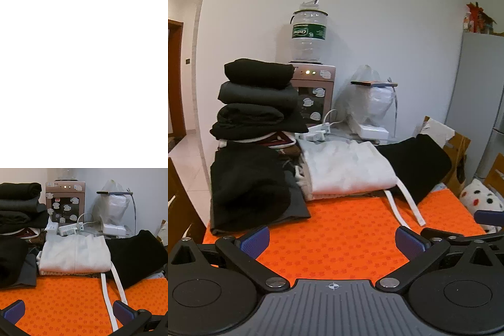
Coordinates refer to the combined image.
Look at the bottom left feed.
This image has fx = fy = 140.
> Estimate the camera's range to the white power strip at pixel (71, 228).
896 mm, roughly.
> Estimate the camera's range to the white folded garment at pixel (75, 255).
515 mm, roughly.
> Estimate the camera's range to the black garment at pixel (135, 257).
516 mm, roughly.
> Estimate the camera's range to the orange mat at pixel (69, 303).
409 mm, roughly.
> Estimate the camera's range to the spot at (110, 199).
771 mm, roughly.
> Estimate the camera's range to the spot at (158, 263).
531 mm, roughly.
